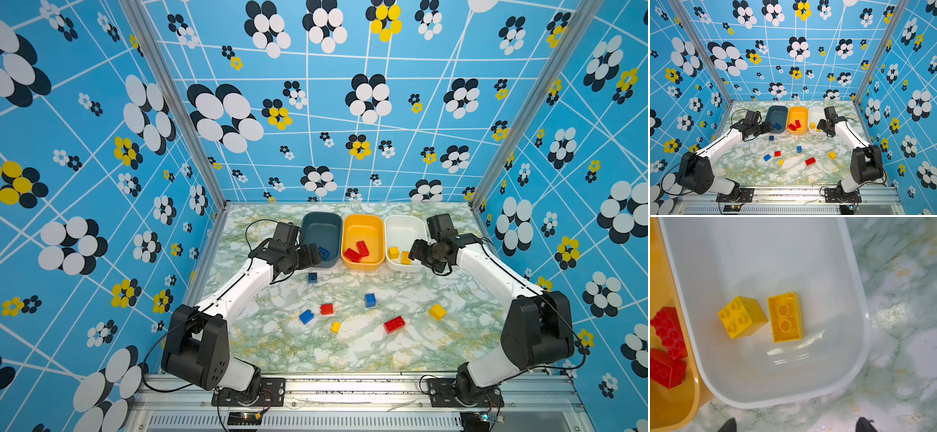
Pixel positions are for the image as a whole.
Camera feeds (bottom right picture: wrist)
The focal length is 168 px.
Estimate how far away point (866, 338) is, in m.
0.12
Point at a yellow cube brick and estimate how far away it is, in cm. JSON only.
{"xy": [742, 317], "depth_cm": 17.2}
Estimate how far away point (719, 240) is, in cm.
21.7
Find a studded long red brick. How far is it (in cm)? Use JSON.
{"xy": [668, 333], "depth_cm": 22.8}
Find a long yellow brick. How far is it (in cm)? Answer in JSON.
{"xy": [784, 317], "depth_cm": 18.3}
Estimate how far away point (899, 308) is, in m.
0.17
